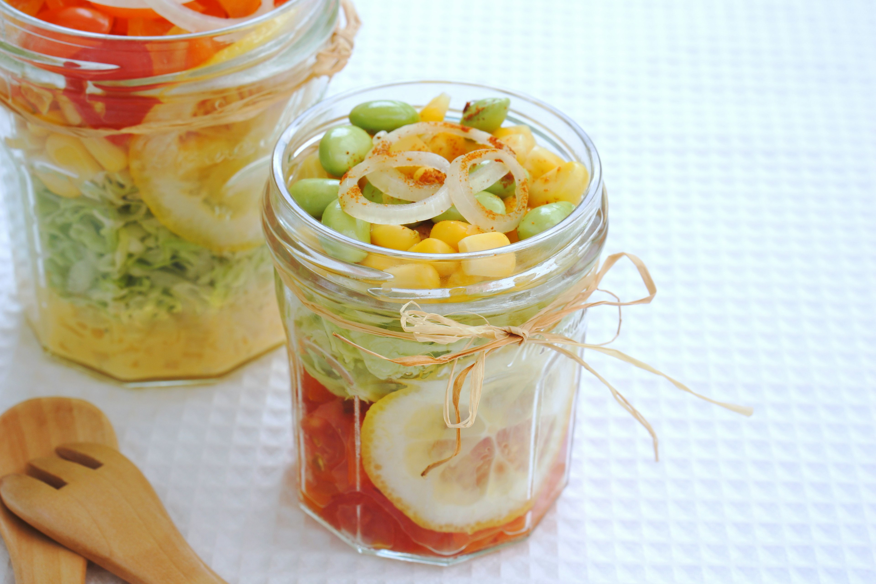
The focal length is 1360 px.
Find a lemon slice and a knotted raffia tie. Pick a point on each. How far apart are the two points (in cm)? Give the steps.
Lemon slice: at (483, 454), depth ≈ 31.8 cm
Knotted raffia tie: at (507, 337), depth ≈ 29.4 cm
Offset across the image ≈ 2.8 cm
Depth offset = 31.8 - 29.4 = 2.4 cm
Straight-line distance = sqrt(offset across the image^2 + depth offset^2) = sqrt(2.8^2 + 2.4^2) = 3.7 cm
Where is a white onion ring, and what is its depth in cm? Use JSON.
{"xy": [420, 129], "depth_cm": 31.5}
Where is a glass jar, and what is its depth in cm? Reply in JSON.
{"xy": [407, 404], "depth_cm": 30.6}
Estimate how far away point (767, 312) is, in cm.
40.8
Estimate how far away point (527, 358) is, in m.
0.31
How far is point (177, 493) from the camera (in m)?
0.35
